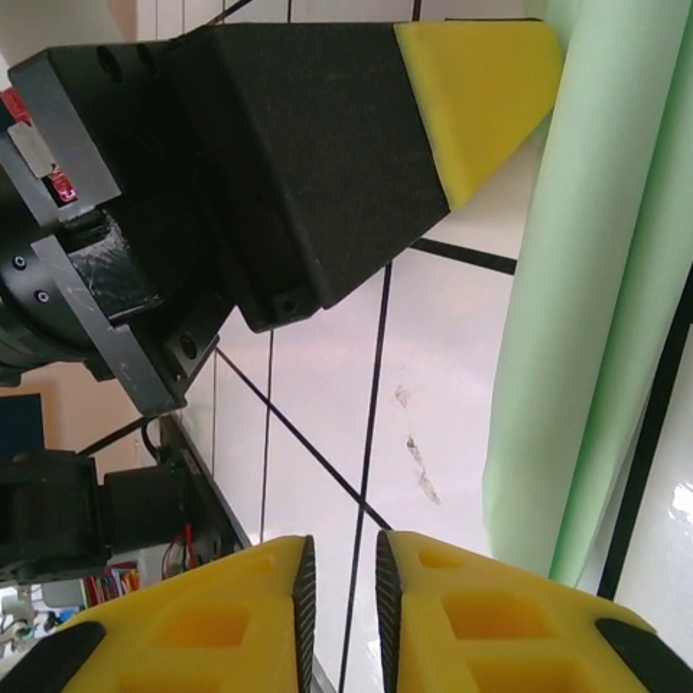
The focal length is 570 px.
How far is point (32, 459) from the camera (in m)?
0.39
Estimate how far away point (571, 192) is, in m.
0.11
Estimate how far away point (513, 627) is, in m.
0.07
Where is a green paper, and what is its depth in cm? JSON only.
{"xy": [625, 42], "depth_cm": 9.8}
